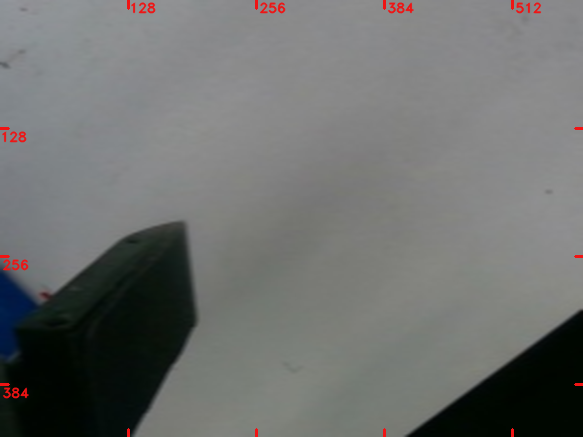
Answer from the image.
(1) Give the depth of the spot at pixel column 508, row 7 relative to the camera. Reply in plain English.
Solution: That's 16.8 centimeters.
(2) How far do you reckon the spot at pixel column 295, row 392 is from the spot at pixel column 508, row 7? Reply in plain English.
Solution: I'd say 18.0 centimeters.
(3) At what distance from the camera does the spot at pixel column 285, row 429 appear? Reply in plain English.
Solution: Roughly 21.1 centimeters from the viewpoint.
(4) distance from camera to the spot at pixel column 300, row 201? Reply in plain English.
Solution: 18.8 centimeters.
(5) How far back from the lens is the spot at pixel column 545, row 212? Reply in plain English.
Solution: 18.4 centimeters, roughly.
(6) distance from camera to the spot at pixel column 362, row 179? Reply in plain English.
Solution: 18.5 centimeters from the camera.
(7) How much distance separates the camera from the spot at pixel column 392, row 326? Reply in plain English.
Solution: The depth is 19.8 centimeters.
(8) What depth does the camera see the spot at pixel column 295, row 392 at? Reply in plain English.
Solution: 20.7 centimeters.
